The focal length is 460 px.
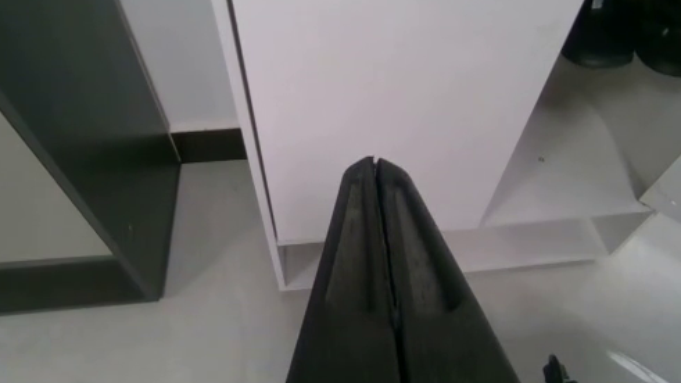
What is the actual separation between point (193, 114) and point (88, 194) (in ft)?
0.993

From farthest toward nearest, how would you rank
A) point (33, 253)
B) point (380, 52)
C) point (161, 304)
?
1. point (161, 304)
2. point (33, 253)
3. point (380, 52)

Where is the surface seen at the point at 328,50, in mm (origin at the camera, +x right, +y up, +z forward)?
(-10, 112, 360)

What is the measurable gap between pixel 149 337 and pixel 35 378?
0.153 m

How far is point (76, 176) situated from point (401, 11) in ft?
1.166

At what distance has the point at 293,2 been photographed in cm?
32.5

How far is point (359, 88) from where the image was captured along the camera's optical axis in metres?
0.394

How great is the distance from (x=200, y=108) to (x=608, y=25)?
57.9 cm

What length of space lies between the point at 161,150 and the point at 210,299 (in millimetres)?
245

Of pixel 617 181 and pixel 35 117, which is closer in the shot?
pixel 35 117

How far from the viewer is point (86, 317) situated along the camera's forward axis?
0.653m

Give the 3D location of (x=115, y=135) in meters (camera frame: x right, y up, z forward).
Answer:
(-0.276, 0.069, 0.547)

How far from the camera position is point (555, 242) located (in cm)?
73.0

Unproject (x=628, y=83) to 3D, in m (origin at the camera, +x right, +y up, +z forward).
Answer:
(0.415, 0.155, 0.640)

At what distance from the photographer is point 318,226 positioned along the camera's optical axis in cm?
55.0

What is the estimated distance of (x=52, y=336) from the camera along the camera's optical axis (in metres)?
0.633

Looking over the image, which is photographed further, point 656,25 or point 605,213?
point 605,213

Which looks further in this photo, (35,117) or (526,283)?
(526,283)

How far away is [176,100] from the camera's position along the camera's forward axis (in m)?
0.712

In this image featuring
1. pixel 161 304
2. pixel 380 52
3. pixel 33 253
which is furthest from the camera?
pixel 161 304

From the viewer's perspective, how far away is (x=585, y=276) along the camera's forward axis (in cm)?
72.9

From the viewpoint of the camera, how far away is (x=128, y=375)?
61.0 cm

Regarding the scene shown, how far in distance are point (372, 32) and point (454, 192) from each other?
0.244 m
